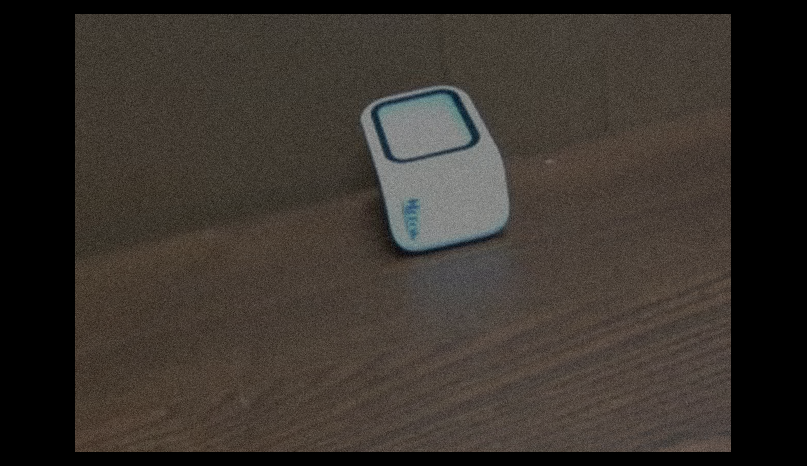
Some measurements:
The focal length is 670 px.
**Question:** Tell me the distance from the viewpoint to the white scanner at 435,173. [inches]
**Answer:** 18.9 inches

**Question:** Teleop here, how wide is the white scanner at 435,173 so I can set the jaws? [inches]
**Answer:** 3.5 inches

